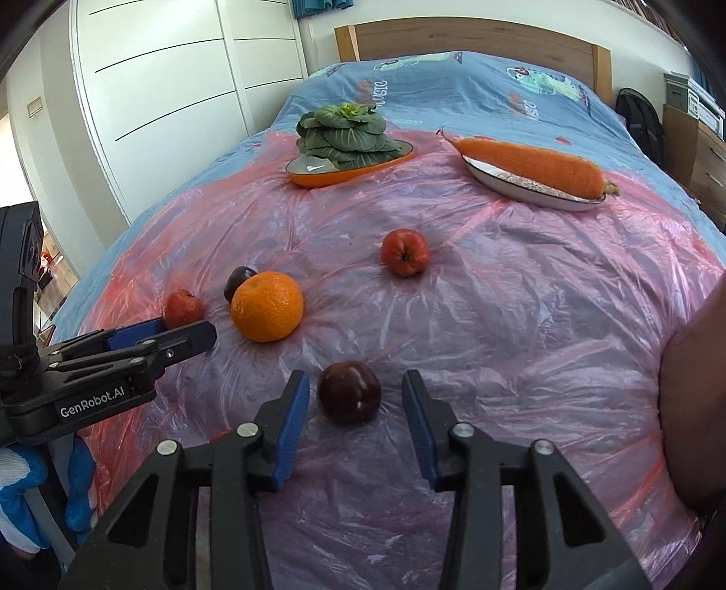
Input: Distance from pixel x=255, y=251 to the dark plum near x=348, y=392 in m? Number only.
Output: 0.156
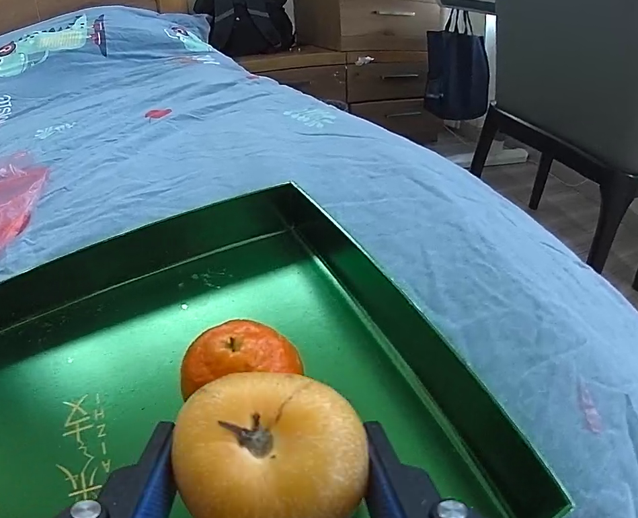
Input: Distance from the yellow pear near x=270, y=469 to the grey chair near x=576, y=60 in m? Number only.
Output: 0.892
